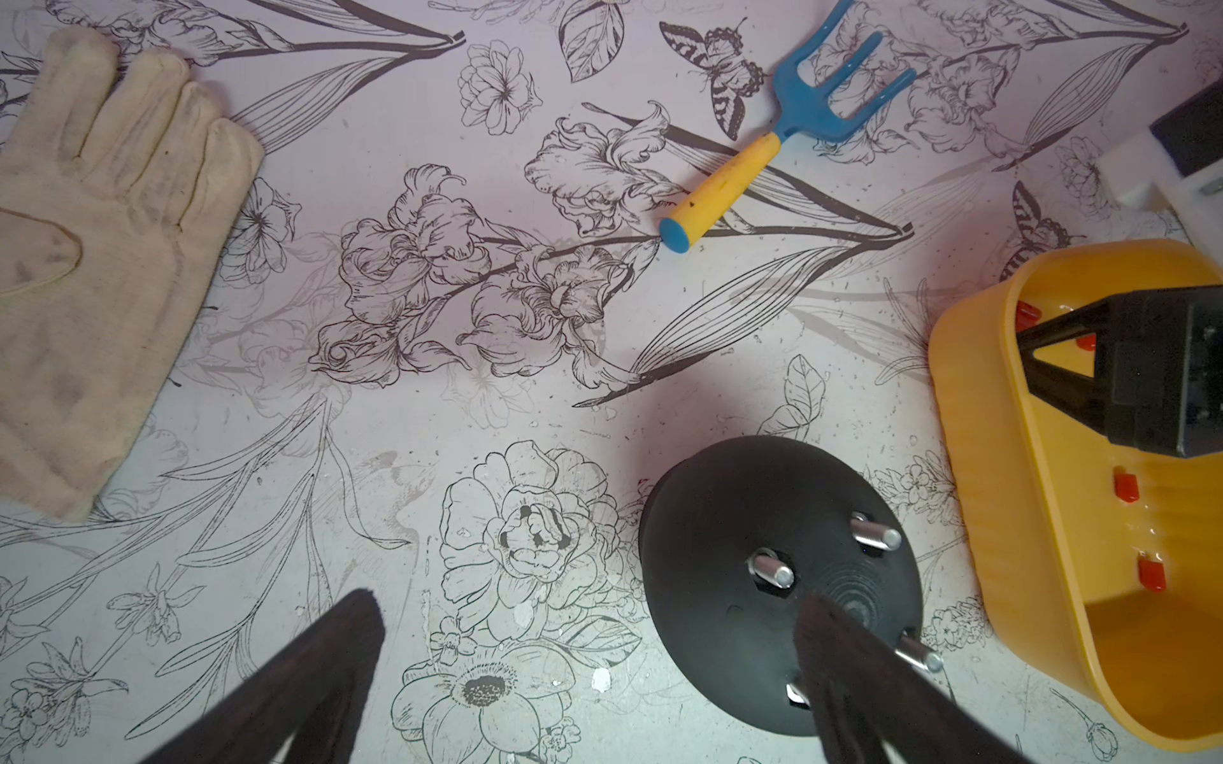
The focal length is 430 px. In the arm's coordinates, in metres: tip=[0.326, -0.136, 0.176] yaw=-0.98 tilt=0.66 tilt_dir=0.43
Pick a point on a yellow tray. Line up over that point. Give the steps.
Yellow tray: pixel (1042, 491)
Spot straight below the gripper: (557, 519)
Offset right in the image ≈ 0.248 m
Offset up in the image ≈ 0.016 m
Image right, in the arm's axes = (cos(yaw), sin(yaw)) = (cos(-0.98), sin(-0.98)) = (0.557, -0.830)
Image up, in the arm's axes = (-sin(yaw), cos(yaw)) = (0.830, 0.557)
Move = offset right × image right + offset up × image up = 0.248 × (0.557, -0.830) + 0.016 × (0.830, 0.557) = (0.151, -0.197) m
Goal = tip + move = (0.326, -0.136) + (0.151, -0.197) = (0.477, -0.333) m
Length of the move = √(0.151² + (-0.197)²) = 0.248 m
Lined up before the move (within 0.02 m)? 0.248 ≥ 0.02, so no
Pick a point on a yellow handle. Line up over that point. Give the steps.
Yellow handle: pixel (723, 186)
Spot straight below the gripper: (557, 519)
Offset right in the image ≈ 0.103 m
Offset up in the image ≈ 0.192 m
Image right, in the arm's axes = (cos(yaw), sin(yaw)) = (cos(-0.98), sin(-0.98)) = (0.557, -0.830)
Image up, in the arm's axes = (-sin(yaw), cos(yaw)) = (0.830, 0.557)
Move = offset right × image right + offset up × image up = 0.103 × (0.557, -0.830) + 0.192 × (0.830, 0.557) = (0.217, 0.021) m
Goal = tip + move = (0.326, -0.136) + (0.217, 0.021) = (0.543, -0.115) m
Length of the move = √(0.217² + 0.021²) = 0.218 m
Lined up before the move (within 0.02 m)? 0.218 ≥ 0.02, so no
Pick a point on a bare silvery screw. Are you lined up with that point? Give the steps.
Bare silvery screw: pixel (872, 534)
Spot straight below the gripper: (557, 519)
Offset right in the image ≈ 0.107 m
Offset up in the image ≈ 0.007 m, after correcting for the viewing angle (in raw pixels, the point is below the landing spot)
Image right, in the arm's axes = (cos(yaw), sin(yaw)) = (cos(-0.98), sin(-0.98)) = (0.557, -0.830)
Image up, in the arm's axes = (-sin(yaw), cos(yaw)) = (0.830, 0.557)
Move = offset right × image right + offset up × image up = 0.107 × (0.557, -0.830) + 0.007 × (0.830, 0.557) = (0.065, -0.085) m
Goal = tip + move = (0.326, -0.136) + (0.065, -0.085) = (0.391, -0.221) m
Length of the move = √(0.065² + (-0.085)²) = 0.107 m
Lined up (within 0.02 m)? 0.107 ≥ 0.02, so no
